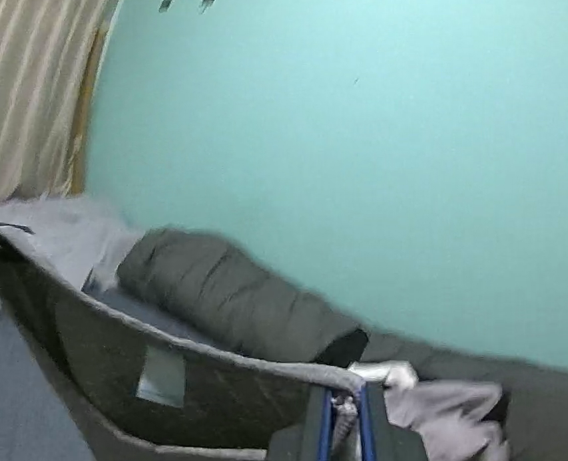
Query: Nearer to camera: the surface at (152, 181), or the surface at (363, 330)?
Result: the surface at (363, 330)
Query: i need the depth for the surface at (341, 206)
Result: 1.33 m
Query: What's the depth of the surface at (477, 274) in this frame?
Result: 1.13 m
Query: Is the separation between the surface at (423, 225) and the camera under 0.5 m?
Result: no
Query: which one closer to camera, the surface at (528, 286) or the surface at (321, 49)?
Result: the surface at (528, 286)
